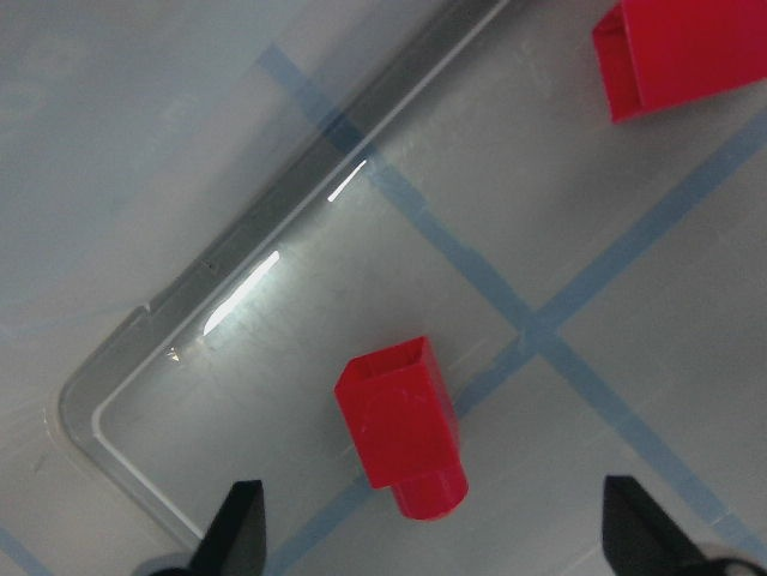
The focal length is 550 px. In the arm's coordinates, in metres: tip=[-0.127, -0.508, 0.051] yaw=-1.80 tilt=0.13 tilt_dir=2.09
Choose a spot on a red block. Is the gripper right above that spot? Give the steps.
Red block: at (392, 399)
Where the gripper would land: (430, 464)
Error right in the picture ≈ -0.011 m
Error up in the picture ≈ 0.022 m
Picture right, in the arm's axes = (cos(yaw), sin(yaw)) = (cos(-1.80), sin(-1.80)) = (-0.227, -0.974)
Picture up, in the arm's axes = (-sin(yaw), cos(yaw)) = (0.974, -0.227)
Move = error right × picture right + error up × picture up = -0.011 × (-0.227, -0.974) + 0.022 × (0.974, -0.227) = (0.024, 0.006) m
New position = tip + move = (-0.127, -0.508) + (0.024, 0.006) = (-0.103, -0.502) m
Length of the move = √(0.024² + 0.006²) = 0.025 m
Lined up (within 0.02 m)? 0.025 ≥ 0.02, so no
